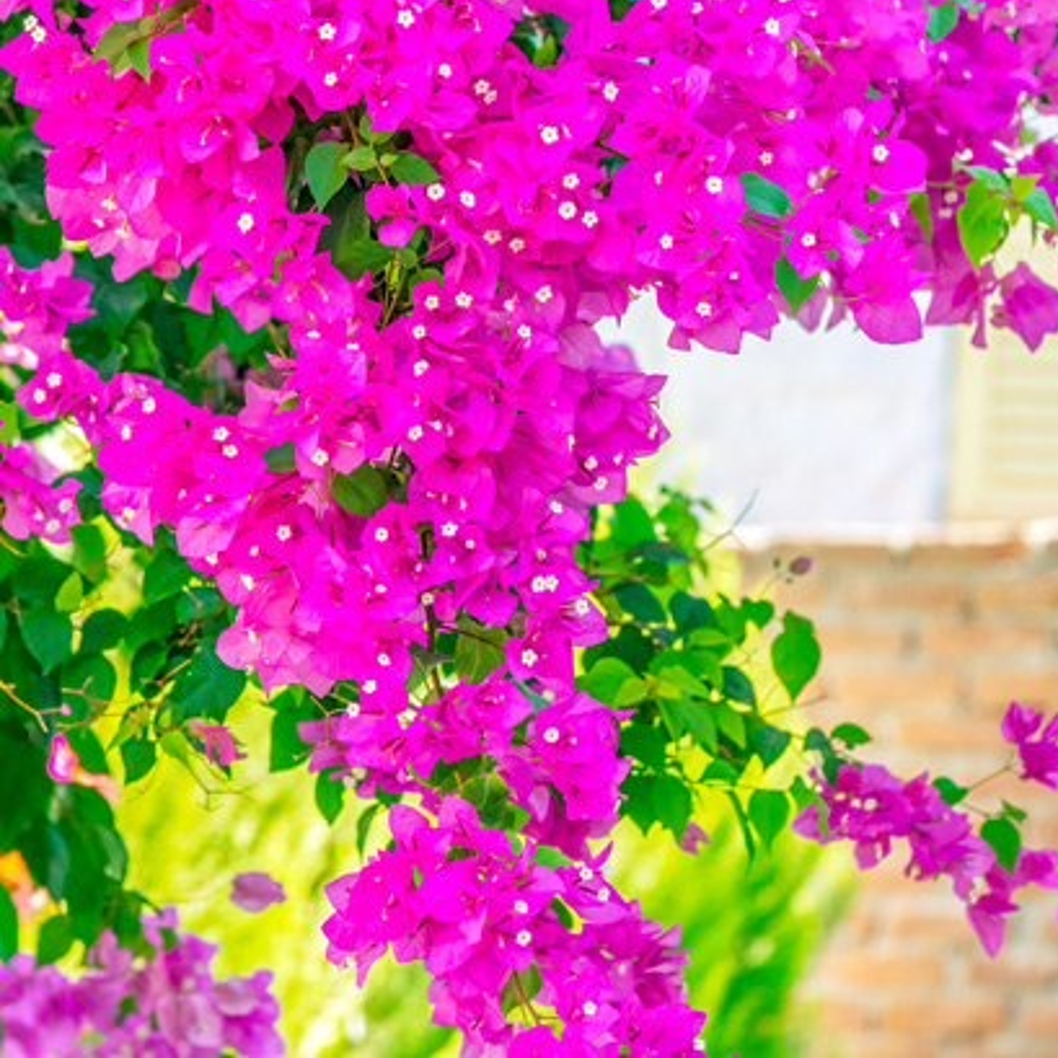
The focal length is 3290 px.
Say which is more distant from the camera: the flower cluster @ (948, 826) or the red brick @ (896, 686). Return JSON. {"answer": "red brick"}
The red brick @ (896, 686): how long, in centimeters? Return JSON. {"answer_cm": 18}
